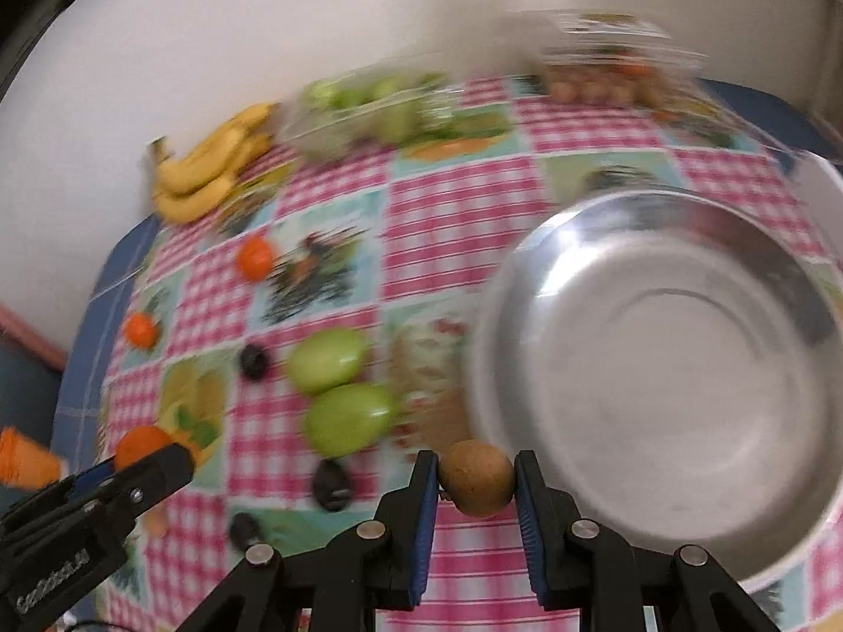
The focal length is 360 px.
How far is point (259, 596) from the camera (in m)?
0.05
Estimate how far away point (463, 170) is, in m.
0.27
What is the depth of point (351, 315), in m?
0.23
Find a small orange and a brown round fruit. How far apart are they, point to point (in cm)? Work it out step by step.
Small orange: at (254, 259), depth ≈ 24.6 cm
Brown round fruit: at (475, 473), depth ≈ 11.0 cm
Offset in the image plane ≈ 21.3 cm
Depth offset = 24.6 - 11.0 = 13.6 cm
Total distance = √(offset in the image plane² + depth offset²) = √(21.3² + 13.6²) = 25.3 cm
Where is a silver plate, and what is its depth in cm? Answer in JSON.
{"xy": [666, 358], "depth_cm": 18.6}
